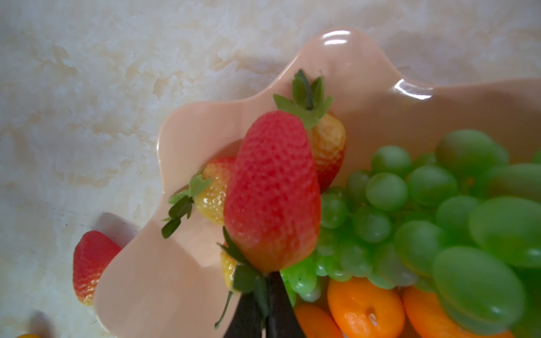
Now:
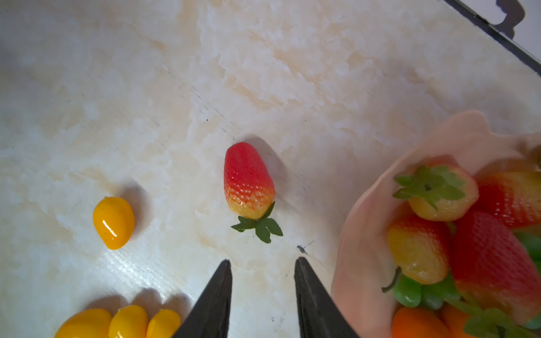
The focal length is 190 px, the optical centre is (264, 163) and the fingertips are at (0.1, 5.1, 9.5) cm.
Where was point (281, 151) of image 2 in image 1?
[132, 214]
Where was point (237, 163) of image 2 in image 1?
[78, 259]
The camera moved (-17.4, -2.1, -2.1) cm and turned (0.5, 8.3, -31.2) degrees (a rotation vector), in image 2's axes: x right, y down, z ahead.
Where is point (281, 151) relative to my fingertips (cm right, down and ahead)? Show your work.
Match in image 1: (132, 214)
Lens distortion: small
Corrected for the turn = (132, 214) rotated by (-0.5, -8.3, 31.2) degrees = (78, 129)
Shift in x = 78 − 281 = -203 px
Pixels from centre = 78 − 264 = -186 px
Depth = (focal length × move right − pixels from centre × move ahead) / shift = (190 × (-17.4) − (-186) × (-2.1)) / (-203) = (-3306 − 390.6) / (-203) = -3696.6 / (-203) = 18.2 cm
Right of the camera = (x − centre x) × depth / focal length = (281 − 264) × 18.2 / 190 = 1.6 cm
Down from the camera = (y − centre y) × depth / focal length = (151 − 163) × 18.2 / 190 = -1.1 cm
Offset = (right, down, depth) − fingertips = (1.6, -1.1, 18.2) − (0.1, 5.1, 9.5) = (1.5, -6.2, 8.7) cm
Would closing now pinch that exact spot? no
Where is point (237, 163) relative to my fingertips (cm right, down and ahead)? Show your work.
Match in image 1: (78, 259)
Lens distortion: small
Corrected for the turn = (78, 259) rotated by (-0.5, -8.3, 31.2) degrees = (-16, 139)
Shift in x = -16 − 237 = -253 px
Pixels from centre = -16 − 264 = -280 px
Depth = (focal length × move right − pixels from centre × move ahead) / shift = (190 × (-17.4) − (-280) × (-2.1)) / (-253) = (-3306 − 588) / (-253) = -3894 / (-253) = 15.4 cm
Right of the camera = (x − centre x) × depth / focal length = (237 − 264) × 15.4 / 190 = -2.2 cm
Down from the camera = (y − centre y) × depth / focal length = (163 − 163) × 15.4 / 190 = 0.0 cm
Offset = (right, down, depth) − fingertips = (-2.2, 0.0, 15.4) − (0.1, 5.1, 9.5) = (-2.3, -5.1, 5.9) cm
Would closing now pinch that exact spot? no
